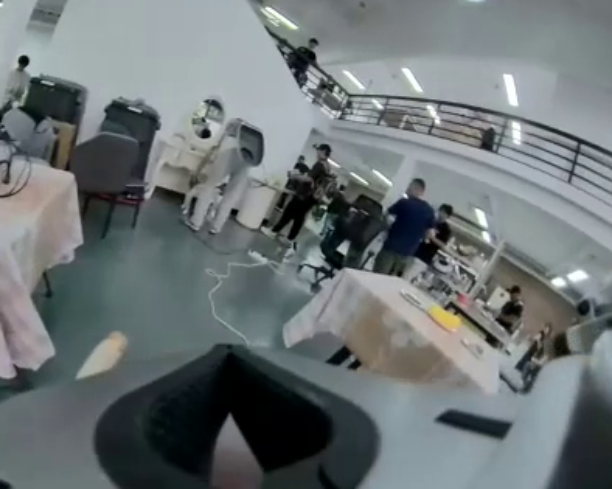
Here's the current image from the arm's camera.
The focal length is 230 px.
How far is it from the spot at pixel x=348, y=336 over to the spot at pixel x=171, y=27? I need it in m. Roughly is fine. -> 3.41 meters
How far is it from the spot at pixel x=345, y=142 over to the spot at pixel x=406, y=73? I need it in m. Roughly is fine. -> 2.20 meters
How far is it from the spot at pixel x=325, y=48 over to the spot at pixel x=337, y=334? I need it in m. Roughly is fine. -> 7.01 meters
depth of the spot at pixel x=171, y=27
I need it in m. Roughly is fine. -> 1.76 meters
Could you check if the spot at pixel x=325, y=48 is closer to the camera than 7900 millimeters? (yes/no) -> yes
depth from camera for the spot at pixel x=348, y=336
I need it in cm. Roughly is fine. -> 91 centimeters
